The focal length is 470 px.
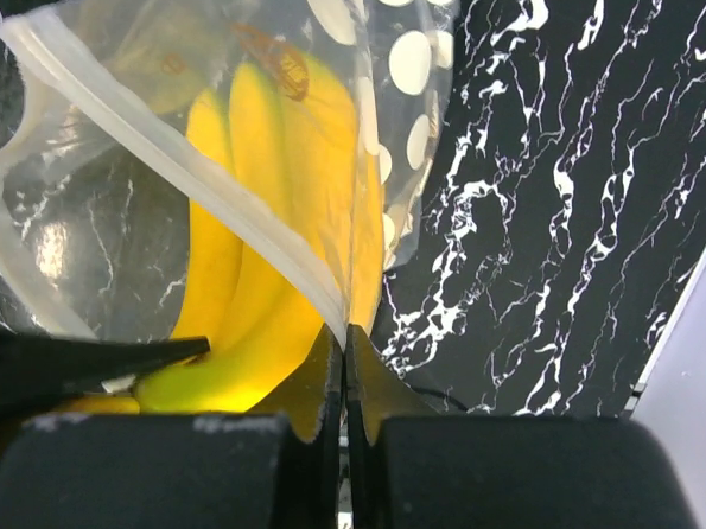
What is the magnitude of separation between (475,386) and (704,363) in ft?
0.86

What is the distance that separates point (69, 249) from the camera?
0.33 metres

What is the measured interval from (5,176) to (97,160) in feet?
0.20

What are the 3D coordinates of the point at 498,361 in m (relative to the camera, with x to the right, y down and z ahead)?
(0.139, 0.092, 0.441)

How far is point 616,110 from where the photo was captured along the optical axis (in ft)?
1.26

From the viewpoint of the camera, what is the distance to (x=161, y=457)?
3.2 centimetres

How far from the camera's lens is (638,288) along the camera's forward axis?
0.45 metres

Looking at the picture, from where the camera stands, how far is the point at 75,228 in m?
0.33

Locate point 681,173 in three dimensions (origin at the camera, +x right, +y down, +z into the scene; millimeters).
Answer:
(296, -82, 418)

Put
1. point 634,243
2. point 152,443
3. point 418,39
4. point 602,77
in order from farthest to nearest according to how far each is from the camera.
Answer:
point 634,243
point 602,77
point 418,39
point 152,443

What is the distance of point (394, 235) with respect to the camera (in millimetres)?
374

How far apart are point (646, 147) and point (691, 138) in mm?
45

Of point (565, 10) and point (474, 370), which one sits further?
point (474, 370)

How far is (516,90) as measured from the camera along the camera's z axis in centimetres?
36.3

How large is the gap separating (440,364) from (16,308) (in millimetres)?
347

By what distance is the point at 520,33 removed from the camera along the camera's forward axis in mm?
350

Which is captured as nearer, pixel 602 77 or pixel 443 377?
pixel 602 77

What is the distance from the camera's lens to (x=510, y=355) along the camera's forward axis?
44.2cm

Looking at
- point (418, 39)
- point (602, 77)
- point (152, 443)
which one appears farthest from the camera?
point (602, 77)

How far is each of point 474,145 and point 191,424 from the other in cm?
36.7

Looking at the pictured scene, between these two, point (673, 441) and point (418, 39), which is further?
point (673, 441)

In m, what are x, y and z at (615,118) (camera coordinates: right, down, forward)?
(0.218, -0.122, 0.387)

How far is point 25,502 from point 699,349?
608 millimetres
